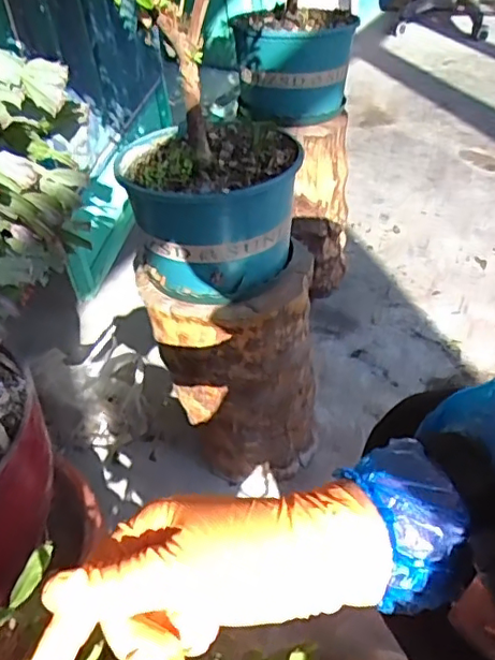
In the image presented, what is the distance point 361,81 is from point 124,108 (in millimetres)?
1051

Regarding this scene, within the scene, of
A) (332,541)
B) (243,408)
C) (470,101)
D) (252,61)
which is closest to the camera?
(332,541)

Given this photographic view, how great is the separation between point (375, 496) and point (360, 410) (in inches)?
27.32

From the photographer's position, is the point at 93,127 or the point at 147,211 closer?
the point at 147,211

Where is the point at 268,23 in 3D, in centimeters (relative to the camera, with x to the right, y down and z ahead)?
(3.4, -49.1, 99.0)

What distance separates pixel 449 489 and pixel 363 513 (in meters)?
0.04

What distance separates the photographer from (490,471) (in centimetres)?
29.8

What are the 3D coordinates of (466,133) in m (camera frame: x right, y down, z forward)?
(0.597, -0.535, 1.694)

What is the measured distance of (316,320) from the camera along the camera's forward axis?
113.3 cm

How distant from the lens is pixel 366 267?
1.26 metres

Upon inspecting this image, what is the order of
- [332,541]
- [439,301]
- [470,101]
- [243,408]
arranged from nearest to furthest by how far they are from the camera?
[332,541] < [243,408] < [439,301] < [470,101]

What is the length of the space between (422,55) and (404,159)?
2.900 ft

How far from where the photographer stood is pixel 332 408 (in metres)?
0.98

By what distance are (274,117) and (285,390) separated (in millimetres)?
479

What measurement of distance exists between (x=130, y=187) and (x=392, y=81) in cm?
168.1

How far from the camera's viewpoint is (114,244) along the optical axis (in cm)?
129.0

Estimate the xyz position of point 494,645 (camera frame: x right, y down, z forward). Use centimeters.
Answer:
(10.0, 12.8, 25.0)

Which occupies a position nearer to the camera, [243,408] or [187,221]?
[187,221]

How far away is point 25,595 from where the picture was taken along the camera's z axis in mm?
383

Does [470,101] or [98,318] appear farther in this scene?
[470,101]

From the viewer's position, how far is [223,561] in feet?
0.85

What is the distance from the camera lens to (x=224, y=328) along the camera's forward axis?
0.71 metres

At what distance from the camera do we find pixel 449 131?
1.72 meters
